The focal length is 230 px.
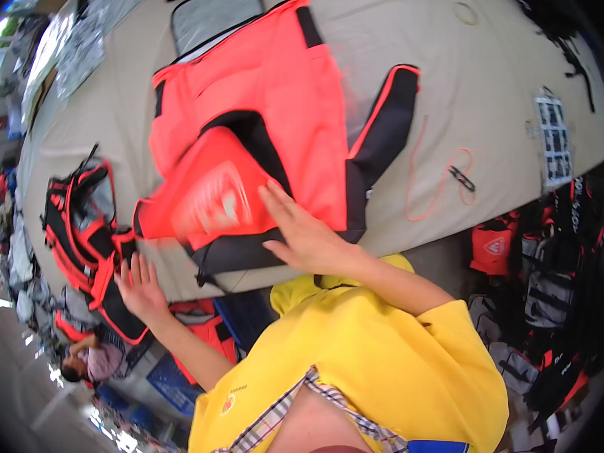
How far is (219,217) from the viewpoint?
33.5cm

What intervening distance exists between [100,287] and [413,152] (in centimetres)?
121.4

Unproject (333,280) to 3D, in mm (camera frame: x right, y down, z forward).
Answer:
(71, 120, 508)

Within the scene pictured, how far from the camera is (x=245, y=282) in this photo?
2.247ft

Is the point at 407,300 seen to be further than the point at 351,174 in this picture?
No

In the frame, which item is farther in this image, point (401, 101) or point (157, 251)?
point (157, 251)

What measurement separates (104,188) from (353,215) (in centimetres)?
90.5

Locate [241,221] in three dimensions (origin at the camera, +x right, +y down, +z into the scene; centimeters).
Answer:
(-10.1, -0.9, 38.0)

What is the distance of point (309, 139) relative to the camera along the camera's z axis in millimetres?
380

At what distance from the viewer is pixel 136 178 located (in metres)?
0.60

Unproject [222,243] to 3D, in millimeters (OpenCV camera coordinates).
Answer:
(-177, 38, 498)

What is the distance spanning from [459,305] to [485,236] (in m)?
0.86

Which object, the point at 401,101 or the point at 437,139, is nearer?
the point at 401,101

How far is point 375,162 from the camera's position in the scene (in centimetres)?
39.1

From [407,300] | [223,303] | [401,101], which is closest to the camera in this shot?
[407,300]

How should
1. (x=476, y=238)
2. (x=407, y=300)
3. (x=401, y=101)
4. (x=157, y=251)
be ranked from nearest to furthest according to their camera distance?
1. (x=407, y=300)
2. (x=401, y=101)
3. (x=157, y=251)
4. (x=476, y=238)

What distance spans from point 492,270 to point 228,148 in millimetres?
1351

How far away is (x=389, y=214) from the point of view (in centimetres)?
53.6

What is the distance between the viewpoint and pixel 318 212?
1.315 ft

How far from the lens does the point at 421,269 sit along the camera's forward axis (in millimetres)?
1289

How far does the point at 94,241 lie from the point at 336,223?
86.3 cm

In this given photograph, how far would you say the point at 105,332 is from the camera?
1014 mm

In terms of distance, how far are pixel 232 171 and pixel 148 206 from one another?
0.13 metres
